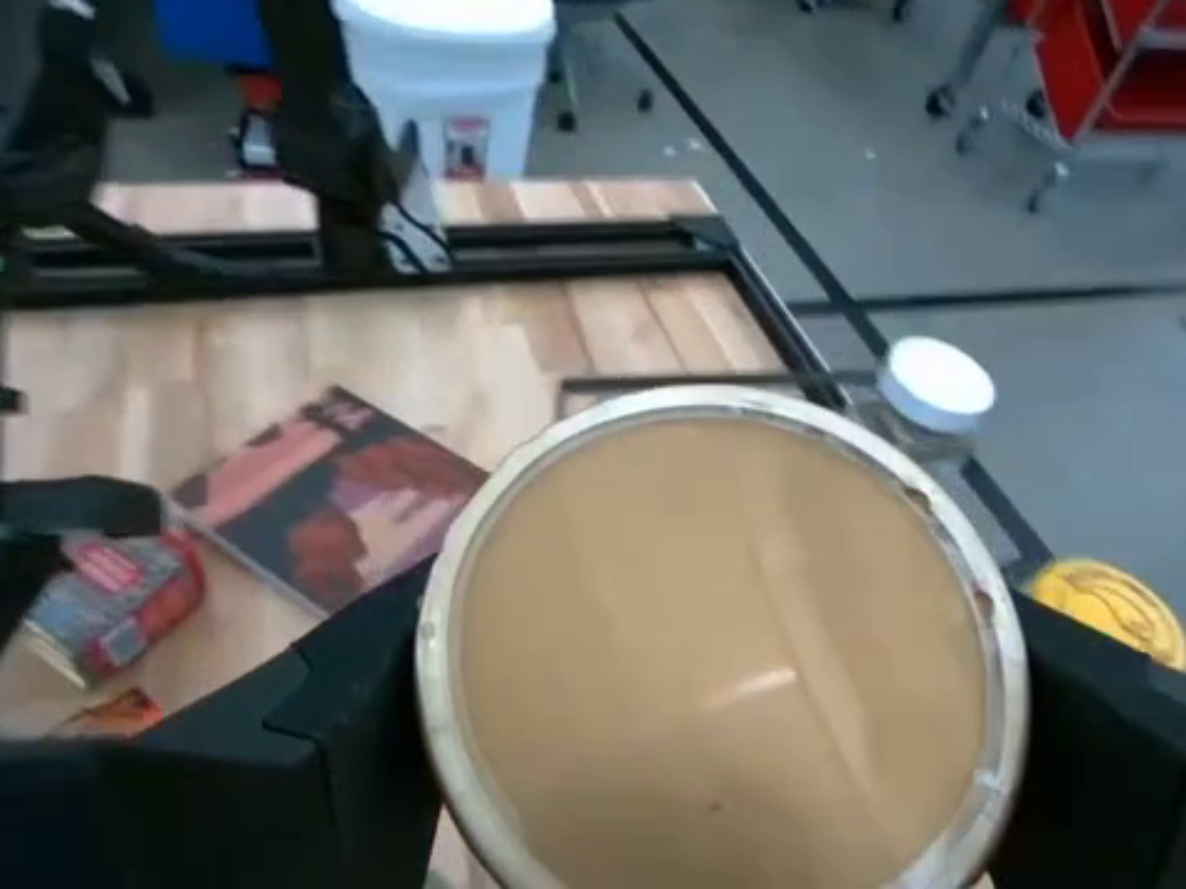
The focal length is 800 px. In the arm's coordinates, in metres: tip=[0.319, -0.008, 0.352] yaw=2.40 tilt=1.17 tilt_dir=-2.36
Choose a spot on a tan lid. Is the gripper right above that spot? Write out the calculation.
Tan lid: pixel (717, 640)
Where the gripper would land: (698, 585)
Offset right in the image ≈ -0.003 m
Offset up in the image ≈ -0.022 m
Image right, in the arm's axes = (cos(yaw), sin(yaw)) = (cos(2.40), sin(2.40)) = (-0.737, 0.675)
Image up, in the arm's axes = (-sin(yaw), cos(yaw)) = (-0.675, -0.737)
Move = offset right × image right + offset up × image up = -0.003 × (-0.737, 0.675) + (-0.022) × (-0.675, -0.737) = (0.017, 0.014) m
Target = tip + move = (0.319, -0.008) + (0.017, 0.014) = (0.336, 0.006) m
Distance to move = √(0.017² + 0.014²) = 0.022 m
Lined up (within 0.02 m)? 0.022 ≥ 0.02, so no
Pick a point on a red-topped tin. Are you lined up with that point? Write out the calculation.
Red-topped tin: pixel (107, 601)
Where the gripper would land: (698, 585)
Offset right in the image ≈ -0.252 m
Offset up in the image ≈ 0.183 m
Image right, in the arm's axes = (cos(yaw), sin(yaw)) = (cos(2.40), sin(2.40)) = (-0.737, 0.675)
Image up, in the arm's axes = (-sin(yaw), cos(yaw)) = (-0.675, -0.737)
Move = offset right × image right + offset up × image up = -0.252 × (-0.737, 0.675) + 0.183 × (-0.675, -0.737) = (0.062, -0.305) m
Target = tip + move = (0.319, -0.008) + (0.062, -0.305) = (0.381, -0.313) m
Distance to move = √(0.062² + (-0.305)²) = 0.311 m
Lined up (within 0.02 m)? 0.311 ≥ 0.02, so no
